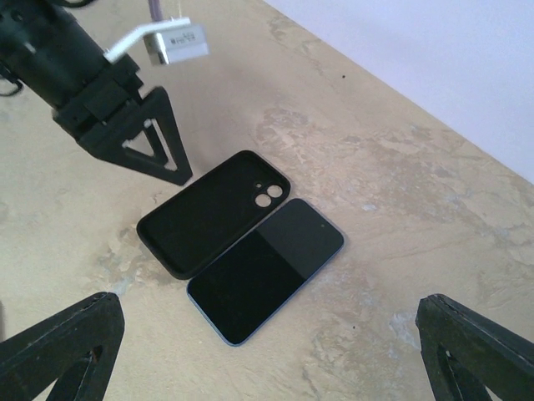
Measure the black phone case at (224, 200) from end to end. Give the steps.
True size ≈ 15.2 cm
Opposite edges: (156, 257), (268, 164)
Size in pixels = √((268 - 156)² + (257 - 164)²) = 146 px
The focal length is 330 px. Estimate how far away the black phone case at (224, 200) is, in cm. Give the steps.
Depth = focal length · true size / size in pixels = 330 · 15.2 / 146 = 34.4 cm
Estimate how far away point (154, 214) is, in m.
0.318
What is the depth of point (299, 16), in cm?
52.3
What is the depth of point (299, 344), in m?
0.273
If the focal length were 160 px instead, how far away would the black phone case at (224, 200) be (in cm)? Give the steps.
Depth = focal length · true size / size in pixels = 160 · 15.2 / 146 = 16.7 cm
